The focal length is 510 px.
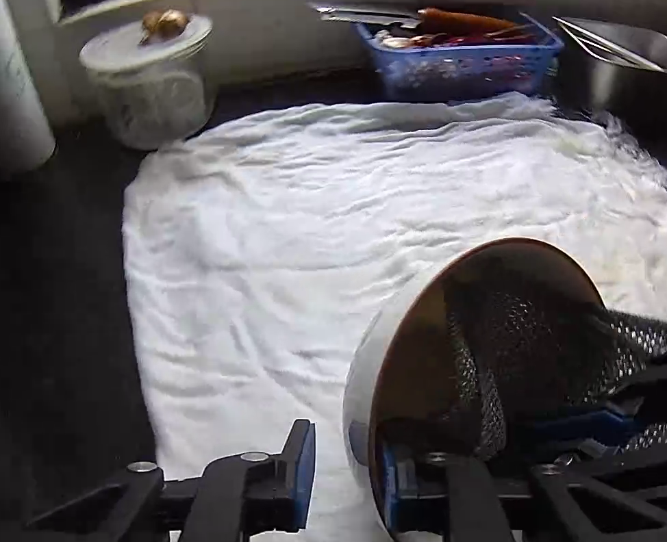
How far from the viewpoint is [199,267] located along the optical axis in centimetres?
28.1

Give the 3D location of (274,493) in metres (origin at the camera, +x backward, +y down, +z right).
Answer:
(-0.091, 0.042, -0.012)

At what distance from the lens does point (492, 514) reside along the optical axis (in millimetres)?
73

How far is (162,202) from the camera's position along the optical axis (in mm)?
321

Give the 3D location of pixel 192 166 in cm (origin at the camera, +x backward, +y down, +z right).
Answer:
(-34.1, -7.3, -9.7)

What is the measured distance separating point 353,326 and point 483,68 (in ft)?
0.81

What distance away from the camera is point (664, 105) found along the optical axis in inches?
14.05

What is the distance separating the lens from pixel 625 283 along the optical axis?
0.26m

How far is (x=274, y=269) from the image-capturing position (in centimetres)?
27.7

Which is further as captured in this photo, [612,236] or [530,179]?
[530,179]

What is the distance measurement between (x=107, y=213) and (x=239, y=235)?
10.5cm

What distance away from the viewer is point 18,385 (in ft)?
0.77

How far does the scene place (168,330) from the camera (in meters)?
0.25

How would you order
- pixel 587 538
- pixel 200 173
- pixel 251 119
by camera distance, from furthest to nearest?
pixel 251 119, pixel 200 173, pixel 587 538

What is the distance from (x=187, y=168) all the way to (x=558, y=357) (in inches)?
10.86

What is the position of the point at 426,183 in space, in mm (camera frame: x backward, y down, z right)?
(-320, -56, 59)

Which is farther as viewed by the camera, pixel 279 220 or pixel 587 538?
pixel 279 220

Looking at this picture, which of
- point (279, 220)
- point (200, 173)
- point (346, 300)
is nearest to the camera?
point (346, 300)

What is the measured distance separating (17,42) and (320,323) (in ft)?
1.13

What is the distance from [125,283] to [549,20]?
448mm

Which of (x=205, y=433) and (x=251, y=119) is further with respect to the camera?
(x=251, y=119)

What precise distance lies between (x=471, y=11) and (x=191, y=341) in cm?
38.5

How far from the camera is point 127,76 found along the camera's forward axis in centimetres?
32.2
